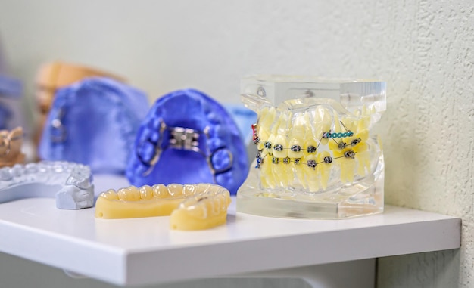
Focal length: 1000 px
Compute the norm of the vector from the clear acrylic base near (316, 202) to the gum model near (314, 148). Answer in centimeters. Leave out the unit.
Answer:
2.5
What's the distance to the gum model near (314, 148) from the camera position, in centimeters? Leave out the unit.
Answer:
46.2
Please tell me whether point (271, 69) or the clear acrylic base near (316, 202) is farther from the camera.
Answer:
point (271, 69)
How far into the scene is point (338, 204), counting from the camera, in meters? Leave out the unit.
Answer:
0.454
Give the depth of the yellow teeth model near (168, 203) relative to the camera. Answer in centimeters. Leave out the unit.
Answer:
45.7
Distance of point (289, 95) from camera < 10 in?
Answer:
No
